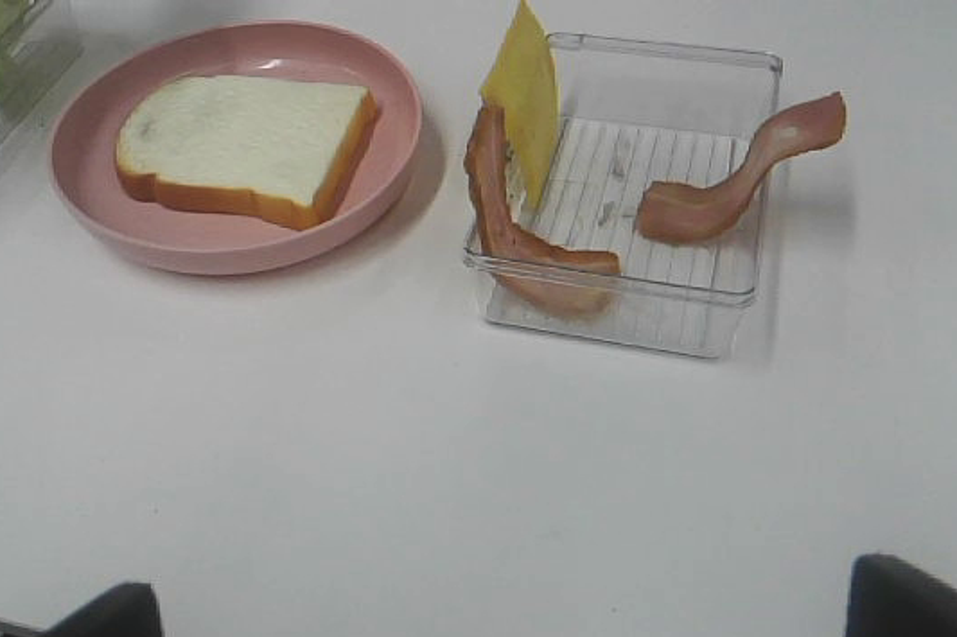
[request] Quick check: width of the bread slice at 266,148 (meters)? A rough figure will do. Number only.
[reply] 0.13
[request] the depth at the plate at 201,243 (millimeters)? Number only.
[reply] 472
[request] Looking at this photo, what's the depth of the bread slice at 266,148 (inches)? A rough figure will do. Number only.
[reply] 19
